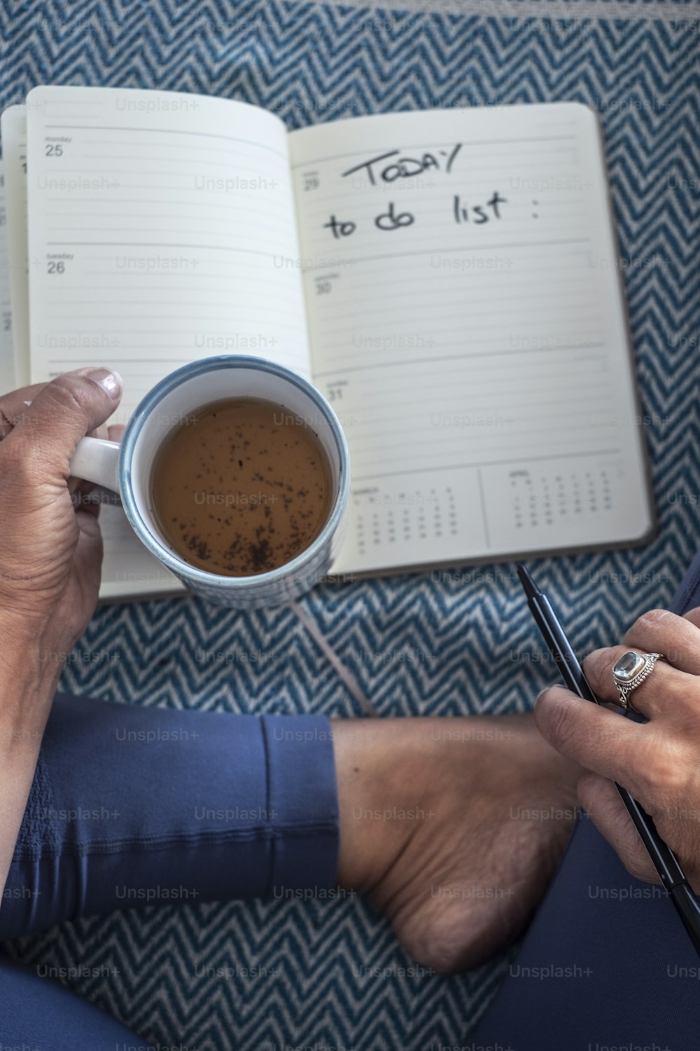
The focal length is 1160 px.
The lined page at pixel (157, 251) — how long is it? 0.204 m
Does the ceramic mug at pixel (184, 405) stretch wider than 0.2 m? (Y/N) N
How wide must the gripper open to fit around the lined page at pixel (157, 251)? 0.109 m
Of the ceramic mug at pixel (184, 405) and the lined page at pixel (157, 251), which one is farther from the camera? the lined page
